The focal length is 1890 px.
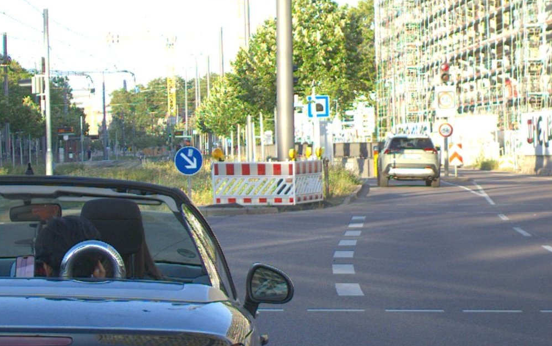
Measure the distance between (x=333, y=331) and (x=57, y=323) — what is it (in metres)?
10.4

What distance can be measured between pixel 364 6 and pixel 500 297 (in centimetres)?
2898

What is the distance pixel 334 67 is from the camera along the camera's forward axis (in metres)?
47.0

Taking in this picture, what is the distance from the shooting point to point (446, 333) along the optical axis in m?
15.1

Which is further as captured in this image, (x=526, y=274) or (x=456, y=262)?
(x=456, y=262)

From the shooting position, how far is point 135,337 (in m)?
5.05

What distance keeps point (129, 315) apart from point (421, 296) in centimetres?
1342

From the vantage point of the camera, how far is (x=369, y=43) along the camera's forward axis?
47427mm

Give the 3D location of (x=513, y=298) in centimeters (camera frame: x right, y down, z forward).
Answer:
(233, 122, 1862)

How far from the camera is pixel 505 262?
2378 centimetres

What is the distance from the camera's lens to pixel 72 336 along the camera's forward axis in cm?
489

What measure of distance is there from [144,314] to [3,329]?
529 millimetres

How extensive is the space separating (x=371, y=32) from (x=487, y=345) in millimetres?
33527

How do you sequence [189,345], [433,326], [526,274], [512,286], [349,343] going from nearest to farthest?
[189,345] < [349,343] < [433,326] < [512,286] < [526,274]

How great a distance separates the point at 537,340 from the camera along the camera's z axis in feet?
48.0

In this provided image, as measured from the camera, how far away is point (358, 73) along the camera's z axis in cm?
4681

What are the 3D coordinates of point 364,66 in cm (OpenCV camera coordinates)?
(220, -261, 4676)

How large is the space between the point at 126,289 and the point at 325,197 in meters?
37.4

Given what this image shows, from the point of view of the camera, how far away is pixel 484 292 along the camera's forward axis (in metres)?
19.4

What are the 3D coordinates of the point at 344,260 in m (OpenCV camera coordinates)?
(0.87, 1.11, 24.23)

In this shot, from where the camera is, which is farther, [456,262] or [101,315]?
[456,262]

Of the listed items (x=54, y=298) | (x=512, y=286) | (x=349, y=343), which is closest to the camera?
(x=54, y=298)

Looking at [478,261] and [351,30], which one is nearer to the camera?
[478,261]
